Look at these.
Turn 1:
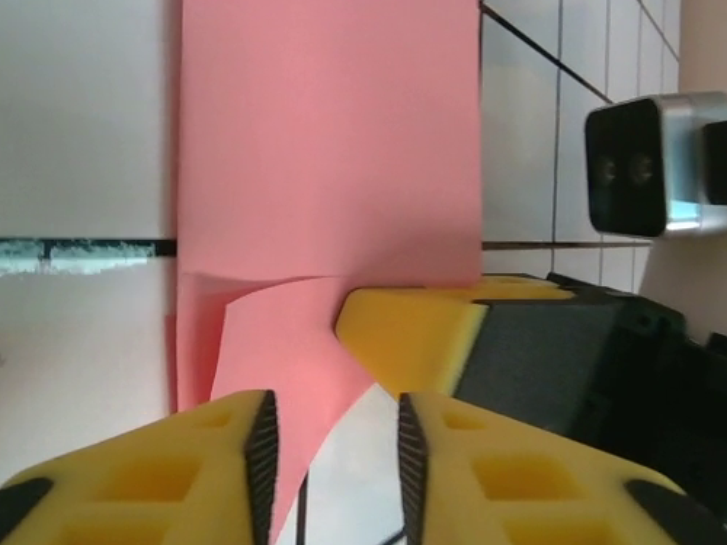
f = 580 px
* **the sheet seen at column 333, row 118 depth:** 16.4 centimeters
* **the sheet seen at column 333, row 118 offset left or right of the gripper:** 0.1 centimeters to the left
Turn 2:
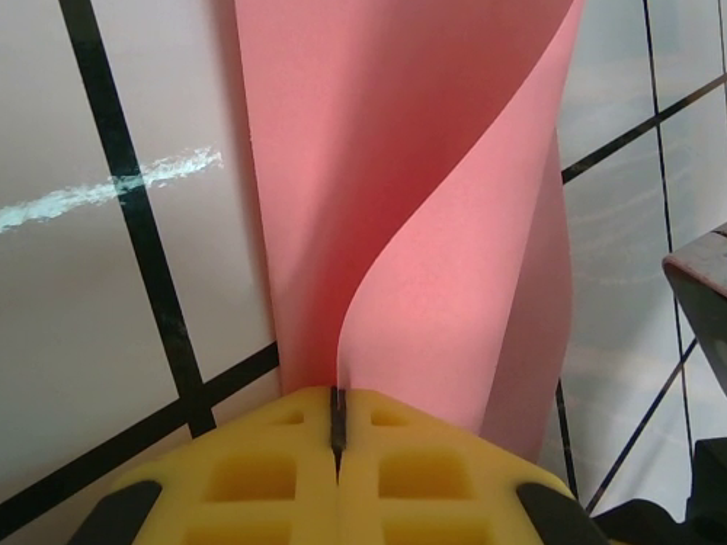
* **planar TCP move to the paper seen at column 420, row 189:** 1.4 centimeters to the right; 3.1 centimeters up
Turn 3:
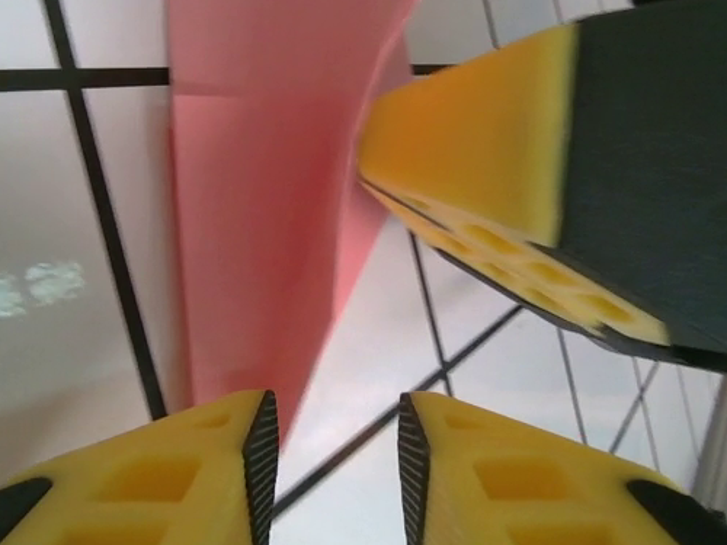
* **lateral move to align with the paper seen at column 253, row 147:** 2.1 centimeters to the left
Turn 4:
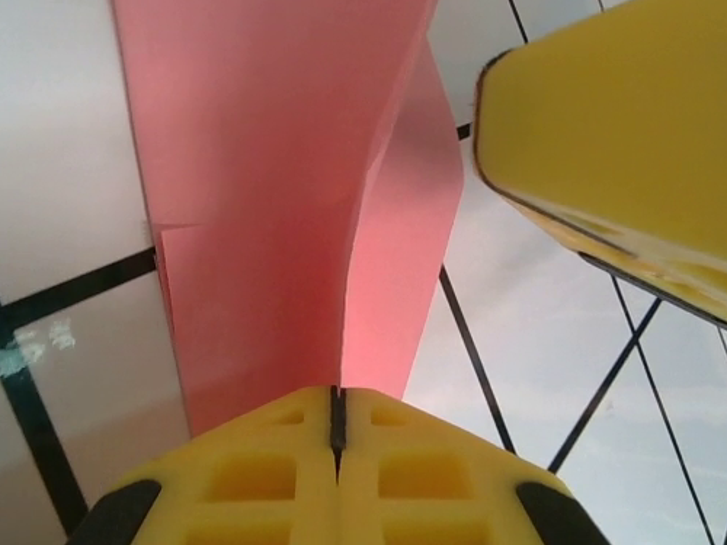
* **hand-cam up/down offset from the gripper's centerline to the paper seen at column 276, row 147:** 2.9 centimeters up
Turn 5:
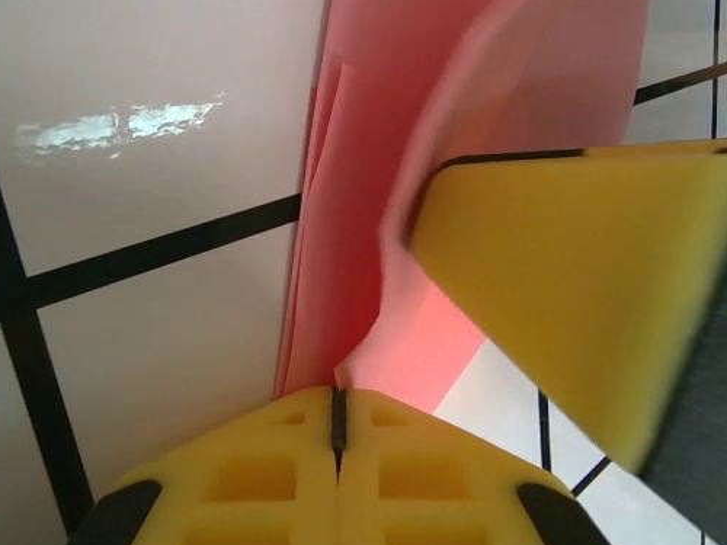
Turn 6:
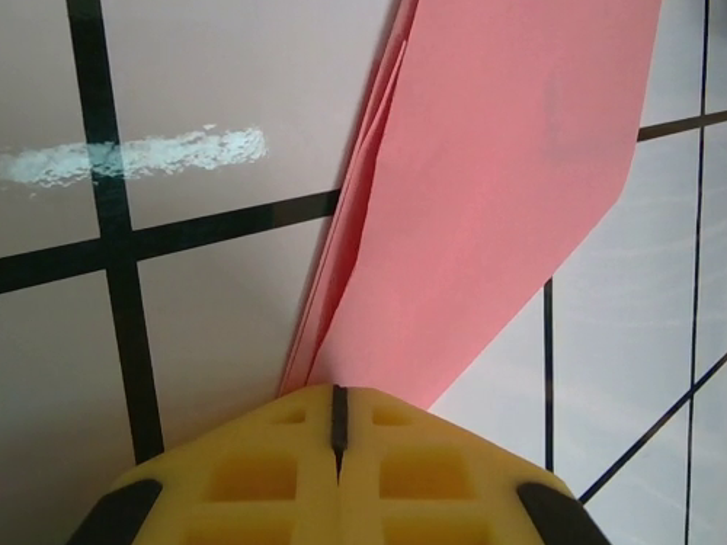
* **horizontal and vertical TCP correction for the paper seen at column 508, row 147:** 3.6 centimeters to the right; 2.9 centimeters up
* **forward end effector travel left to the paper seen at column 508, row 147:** 4.8 centimeters
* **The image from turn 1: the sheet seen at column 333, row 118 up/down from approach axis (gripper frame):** 2.2 centimeters up
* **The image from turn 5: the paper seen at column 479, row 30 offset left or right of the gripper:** 2.5 centimeters to the right
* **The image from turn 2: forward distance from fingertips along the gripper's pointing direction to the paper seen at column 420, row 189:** 2.1 centimeters
